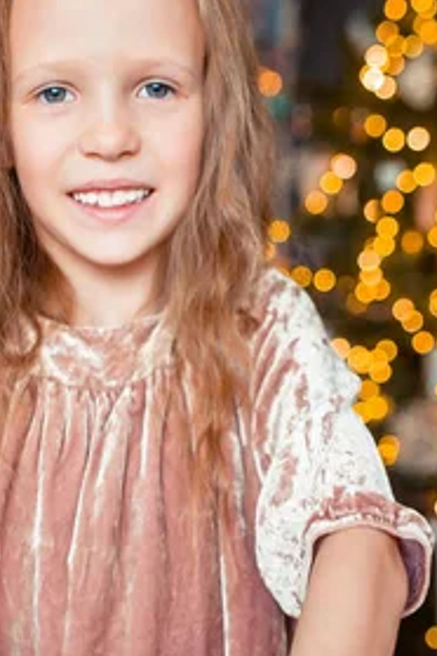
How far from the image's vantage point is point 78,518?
101cm

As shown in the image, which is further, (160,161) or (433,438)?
(433,438)

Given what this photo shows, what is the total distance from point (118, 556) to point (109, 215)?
26cm

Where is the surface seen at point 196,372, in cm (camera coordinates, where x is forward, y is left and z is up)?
(102, 2, -3)

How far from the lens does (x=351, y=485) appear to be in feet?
2.87

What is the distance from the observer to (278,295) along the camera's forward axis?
3.45ft

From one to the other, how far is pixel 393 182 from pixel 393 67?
0.76 feet

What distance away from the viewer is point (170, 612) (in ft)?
3.31

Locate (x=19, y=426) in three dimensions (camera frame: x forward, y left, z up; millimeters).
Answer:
(1028, 155, -77)

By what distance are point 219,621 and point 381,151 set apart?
1.86m

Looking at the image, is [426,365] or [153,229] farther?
[426,365]

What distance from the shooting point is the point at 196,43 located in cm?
97

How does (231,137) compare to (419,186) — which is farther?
(419,186)

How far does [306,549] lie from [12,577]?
0.81 feet

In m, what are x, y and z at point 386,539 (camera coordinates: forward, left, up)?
(0.83, -0.11, -0.13)

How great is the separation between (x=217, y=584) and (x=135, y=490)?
3.8 inches

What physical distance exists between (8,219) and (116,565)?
0.29 m

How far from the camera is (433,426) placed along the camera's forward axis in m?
2.63

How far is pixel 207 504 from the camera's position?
3.32 ft

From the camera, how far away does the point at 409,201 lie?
272 cm

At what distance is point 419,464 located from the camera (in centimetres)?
262
